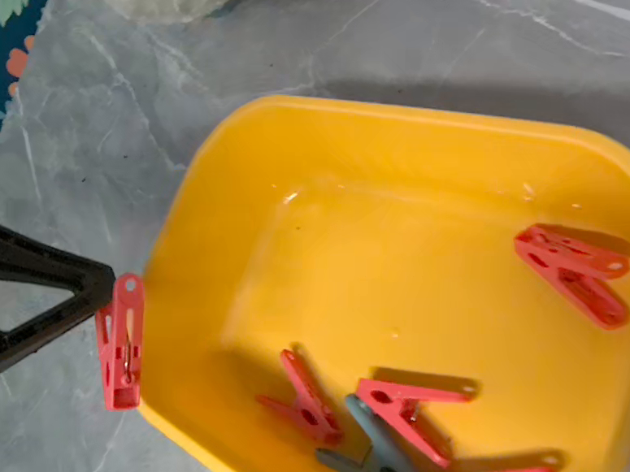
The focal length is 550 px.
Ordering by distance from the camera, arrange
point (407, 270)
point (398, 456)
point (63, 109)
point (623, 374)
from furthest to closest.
1. point (63, 109)
2. point (407, 270)
3. point (398, 456)
4. point (623, 374)

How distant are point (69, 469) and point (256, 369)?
0.581 feet

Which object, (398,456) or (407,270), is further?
(407,270)

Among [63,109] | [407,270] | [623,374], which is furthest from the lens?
[63,109]

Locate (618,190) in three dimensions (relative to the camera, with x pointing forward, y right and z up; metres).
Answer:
(0.191, 0.109, 0.015)

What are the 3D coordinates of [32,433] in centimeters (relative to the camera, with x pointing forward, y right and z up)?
(42.3, -21.5, -14.3)

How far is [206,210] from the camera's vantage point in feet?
1.038

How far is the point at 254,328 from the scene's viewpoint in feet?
1.065

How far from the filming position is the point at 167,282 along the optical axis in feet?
0.984

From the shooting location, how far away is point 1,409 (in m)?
0.459

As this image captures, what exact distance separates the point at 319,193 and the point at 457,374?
134 mm

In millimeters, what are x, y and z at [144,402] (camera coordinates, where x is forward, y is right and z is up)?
(262, -81, -75)

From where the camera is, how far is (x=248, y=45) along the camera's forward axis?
0.429m

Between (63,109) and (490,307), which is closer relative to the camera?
(490,307)

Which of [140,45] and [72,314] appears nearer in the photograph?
[72,314]

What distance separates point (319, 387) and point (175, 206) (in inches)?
4.74

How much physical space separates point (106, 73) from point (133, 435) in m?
0.332

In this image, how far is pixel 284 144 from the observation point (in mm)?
309

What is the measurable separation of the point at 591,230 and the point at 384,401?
116 mm

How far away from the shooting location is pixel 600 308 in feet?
0.715

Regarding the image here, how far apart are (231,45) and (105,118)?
0.495ft

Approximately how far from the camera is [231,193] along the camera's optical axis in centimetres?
32.3

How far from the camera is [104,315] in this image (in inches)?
9.51
